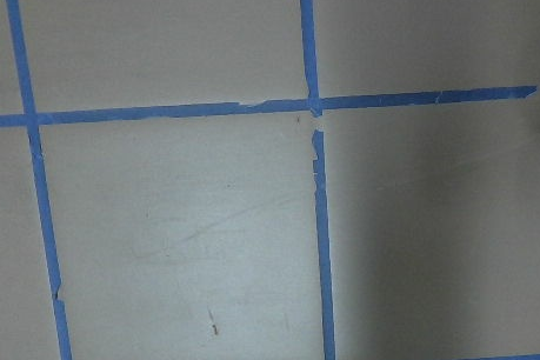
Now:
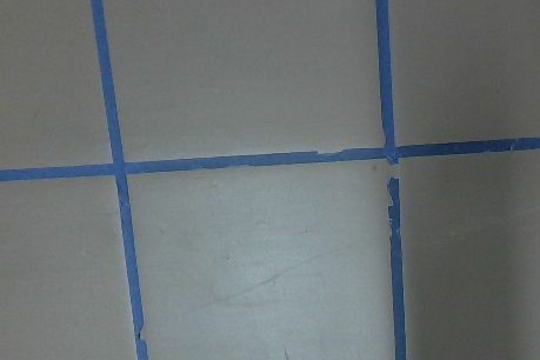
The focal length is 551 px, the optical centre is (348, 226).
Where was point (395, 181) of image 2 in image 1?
[320, 134]
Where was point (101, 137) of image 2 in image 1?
[11, 85]
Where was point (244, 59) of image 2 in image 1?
[160, 4]
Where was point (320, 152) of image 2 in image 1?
[241, 103]
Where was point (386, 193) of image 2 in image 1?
[310, 146]
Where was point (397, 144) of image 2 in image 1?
[320, 95]
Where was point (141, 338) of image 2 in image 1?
[59, 298]
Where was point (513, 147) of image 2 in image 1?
[438, 100]
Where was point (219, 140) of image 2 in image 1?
[136, 89]
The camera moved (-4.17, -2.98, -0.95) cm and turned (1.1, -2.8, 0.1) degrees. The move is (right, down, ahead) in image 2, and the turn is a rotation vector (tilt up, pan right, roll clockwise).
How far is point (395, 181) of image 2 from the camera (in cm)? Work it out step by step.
In image 1: (320, 134)
Lens distortion: small
With the camera's turn undone = (320, 134) rotated by (-1.1, 2.8, -0.1) degrees = (347, 145)
Parallax in x = 347 - 395 = -48 px
Pixels from centre = 347 - 348 = -1 px
Depth = (focal length · move right - pixels from centre · move ahead) / parallax = (551 · (-4.17) - (-1) · (-0.95)) / (-48) = (-2297.67 - 0.95) / (-48) = -2298.62 / (-48) = 47.9 cm
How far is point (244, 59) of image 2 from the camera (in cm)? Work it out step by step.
In image 1: (160, 4)
Lens distortion: small
With the camera's turn undone = (160, 4) rotated by (-1.1, 2.8, -0.1) degrees = (190, 20)
Parallax in x = 190 - 244 = -54 px
Pixels from centre = 190 - 348 = -158 px
Depth = (focal length · move right - pixels from centre · move ahead) / parallax = (551 · (-4.17) - (-158) · (-0.95)) / (-54) = (-2297.67 - 150.1) / (-54) = -2447.77 / (-54) = 45.3 cm
